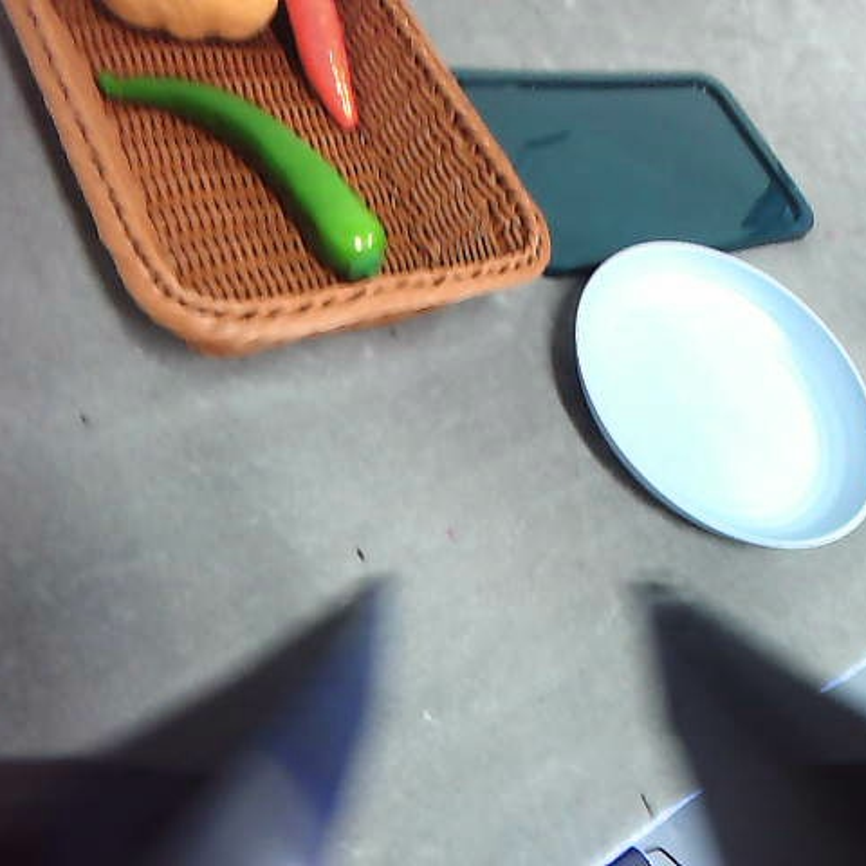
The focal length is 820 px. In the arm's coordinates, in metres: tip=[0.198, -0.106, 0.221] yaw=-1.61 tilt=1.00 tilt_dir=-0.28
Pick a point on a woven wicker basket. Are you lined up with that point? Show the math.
Woven wicker basket: at (235, 316)
Going straight down, the gripper lands at: (310, 844)
Gap right in the image ≈ -0.062 m
Gap up in the image ≈ 0.166 m
Image right, in the arm's axes = (cos(yaw), sin(yaw)) = (cos(-1.61), sin(-1.61)) = (-0.039, -0.999)
Image up, in the arm's axes = (-sin(yaw), cos(yaw)) = (0.999, -0.039)
Move = gap right × image right + gap up × image up = -0.062 × (-0.039, -0.999) + 0.166 × (0.999, -0.039) = (0.168, 0.055) m
Target = tip + move = (0.198, -0.106) + (0.168, 0.055) = (0.366, -0.051) m
Distance to move = √(0.168² + 0.055²) = 0.177 m
Lined up (within 0.02 m)? 0.177 ≥ 0.02, so no
